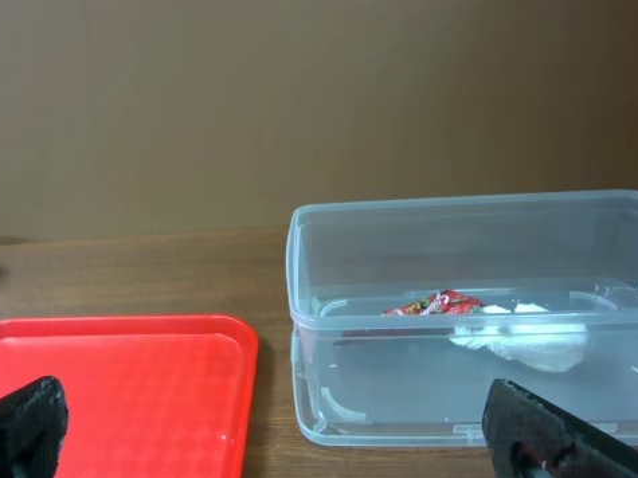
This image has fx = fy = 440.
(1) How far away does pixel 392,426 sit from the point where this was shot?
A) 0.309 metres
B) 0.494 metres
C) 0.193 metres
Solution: A
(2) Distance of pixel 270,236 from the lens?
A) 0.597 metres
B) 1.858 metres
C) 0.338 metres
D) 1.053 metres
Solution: A
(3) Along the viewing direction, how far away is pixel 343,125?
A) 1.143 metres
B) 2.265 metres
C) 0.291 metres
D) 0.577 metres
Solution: D
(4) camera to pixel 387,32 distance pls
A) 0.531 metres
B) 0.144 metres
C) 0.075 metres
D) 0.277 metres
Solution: A
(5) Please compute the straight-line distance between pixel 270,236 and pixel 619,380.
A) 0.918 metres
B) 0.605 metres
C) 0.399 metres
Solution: C
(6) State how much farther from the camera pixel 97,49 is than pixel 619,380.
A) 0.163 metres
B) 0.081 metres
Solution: A
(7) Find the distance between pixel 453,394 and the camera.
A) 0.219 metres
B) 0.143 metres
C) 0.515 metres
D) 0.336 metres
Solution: D
